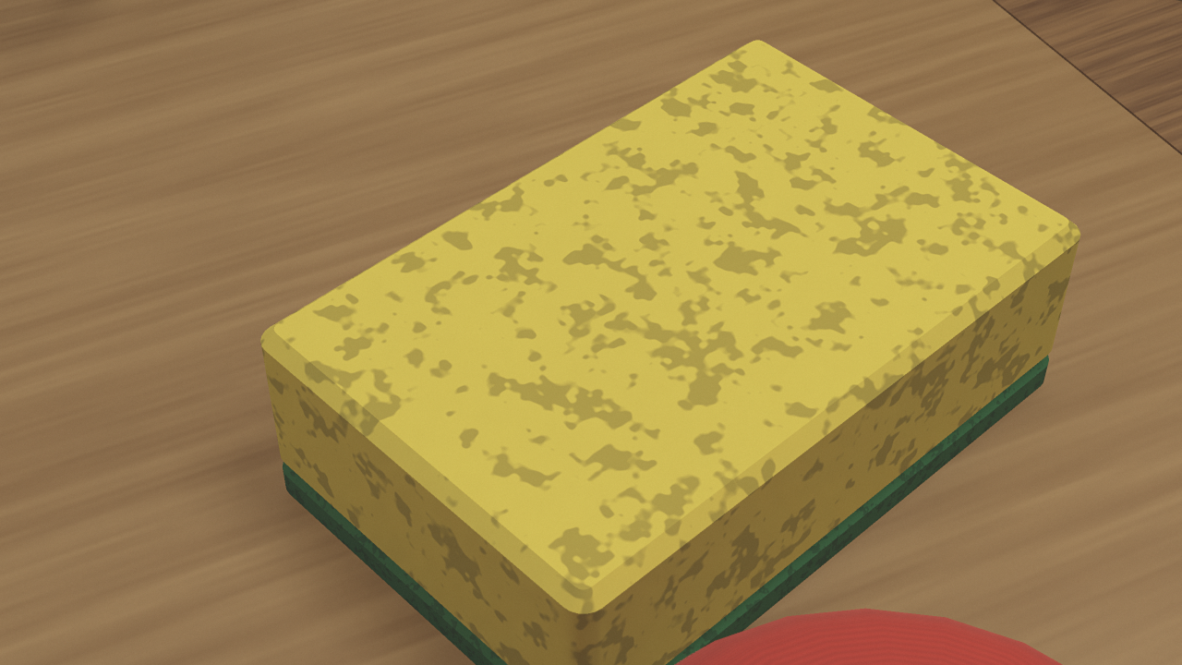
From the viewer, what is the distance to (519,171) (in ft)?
1.060

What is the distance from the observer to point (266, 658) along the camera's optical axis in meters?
0.250

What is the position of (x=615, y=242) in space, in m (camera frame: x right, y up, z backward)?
(0.003, 0.013, -0.261)

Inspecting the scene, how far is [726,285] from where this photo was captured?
0.255m

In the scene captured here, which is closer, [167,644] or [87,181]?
[167,644]

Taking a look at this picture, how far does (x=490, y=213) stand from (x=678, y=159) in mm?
30

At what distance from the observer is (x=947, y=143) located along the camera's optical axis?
32.9 centimetres

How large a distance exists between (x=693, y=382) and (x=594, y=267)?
2.6 centimetres

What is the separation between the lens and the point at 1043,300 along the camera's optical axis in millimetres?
267

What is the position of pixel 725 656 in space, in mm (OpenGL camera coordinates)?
(13, -31, -178)

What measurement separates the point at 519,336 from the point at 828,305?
0.139 ft

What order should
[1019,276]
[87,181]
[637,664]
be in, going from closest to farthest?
[637,664] → [1019,276] → [87,181]

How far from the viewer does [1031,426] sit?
0.920 feet

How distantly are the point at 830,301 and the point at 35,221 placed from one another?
0.141 m

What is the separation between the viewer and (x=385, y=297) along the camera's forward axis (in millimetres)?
253

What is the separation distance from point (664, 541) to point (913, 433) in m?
0.051

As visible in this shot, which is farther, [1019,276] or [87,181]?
[87,181]

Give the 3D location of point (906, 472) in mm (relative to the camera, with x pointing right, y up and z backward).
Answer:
(45, -20, -266)

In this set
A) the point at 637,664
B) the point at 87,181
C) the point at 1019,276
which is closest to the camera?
the point at 637,664

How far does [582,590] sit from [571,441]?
0.024 m

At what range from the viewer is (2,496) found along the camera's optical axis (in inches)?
10.63

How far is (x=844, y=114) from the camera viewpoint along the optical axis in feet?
0.924
